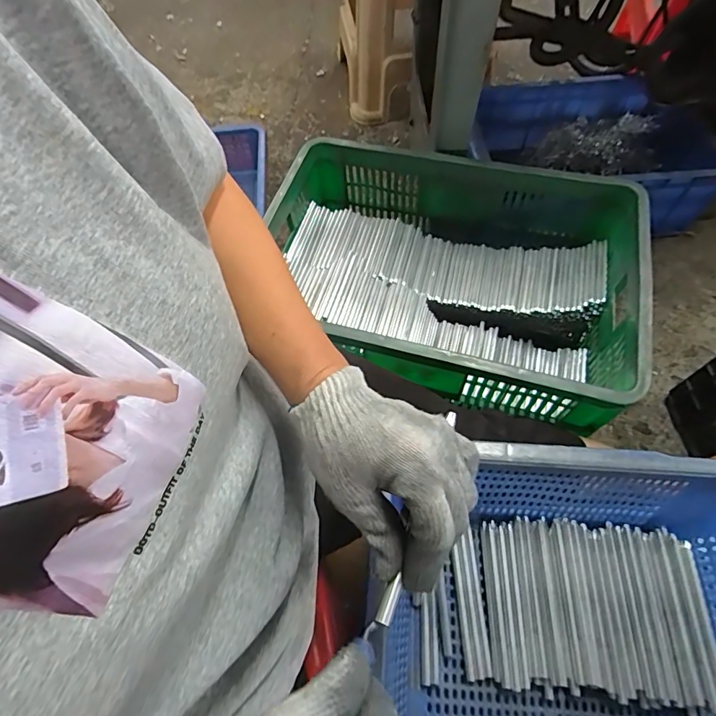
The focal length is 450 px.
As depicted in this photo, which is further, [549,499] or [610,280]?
[610,280]

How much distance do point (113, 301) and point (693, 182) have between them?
112.7 centimetres

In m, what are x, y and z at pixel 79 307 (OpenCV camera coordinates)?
(-0.100, -0.018, 0.160)

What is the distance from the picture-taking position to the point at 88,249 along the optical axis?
0.547 feet

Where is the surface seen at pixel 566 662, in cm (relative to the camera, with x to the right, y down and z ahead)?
(19.7, 28.9, 42.3)

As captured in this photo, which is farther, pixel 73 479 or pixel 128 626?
pixel 128 626

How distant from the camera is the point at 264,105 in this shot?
4.704 ft

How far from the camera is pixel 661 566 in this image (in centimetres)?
44.4

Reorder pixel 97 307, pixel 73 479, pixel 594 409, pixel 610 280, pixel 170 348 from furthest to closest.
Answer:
pixel 610 280 → pixel 594 409 → pixel 170 348 → pixel 97 307 → pixel 73 479

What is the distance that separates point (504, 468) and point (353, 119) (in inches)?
47.93

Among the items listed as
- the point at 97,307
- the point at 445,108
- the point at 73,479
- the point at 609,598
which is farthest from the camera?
the point at 445,108

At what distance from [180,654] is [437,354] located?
45.8 cm

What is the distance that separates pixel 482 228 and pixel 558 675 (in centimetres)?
76.4

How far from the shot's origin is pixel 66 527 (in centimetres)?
14.4

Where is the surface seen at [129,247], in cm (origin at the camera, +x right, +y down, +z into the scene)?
(-9.2, -4.5, 18.0)

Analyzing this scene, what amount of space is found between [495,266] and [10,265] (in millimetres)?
836

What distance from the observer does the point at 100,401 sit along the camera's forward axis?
15.6 centimetres

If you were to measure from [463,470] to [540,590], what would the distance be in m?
0.273

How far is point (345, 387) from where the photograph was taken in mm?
279

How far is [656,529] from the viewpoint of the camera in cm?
46.1

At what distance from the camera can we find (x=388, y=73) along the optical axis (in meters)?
1.213

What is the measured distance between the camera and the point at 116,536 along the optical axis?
16.3 centimetres

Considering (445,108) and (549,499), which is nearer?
(549,499)
